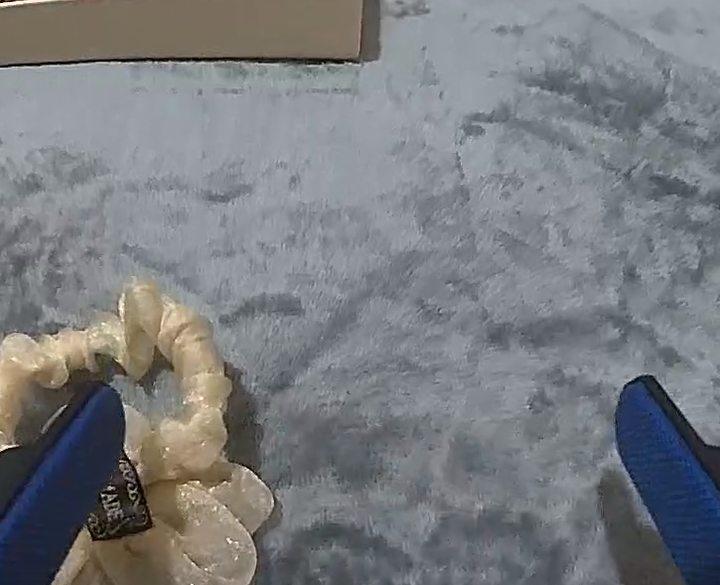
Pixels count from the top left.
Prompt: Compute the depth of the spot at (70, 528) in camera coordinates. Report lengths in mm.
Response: Roughly 85mm.

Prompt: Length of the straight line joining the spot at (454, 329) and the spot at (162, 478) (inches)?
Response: Roughly 3.5in.

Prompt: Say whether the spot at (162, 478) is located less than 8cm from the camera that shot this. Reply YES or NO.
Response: NO.

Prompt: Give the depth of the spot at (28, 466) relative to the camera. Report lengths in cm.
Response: Roughly 8.0cm.

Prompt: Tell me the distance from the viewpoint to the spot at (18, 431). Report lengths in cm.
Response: Roughly 14.1cm.

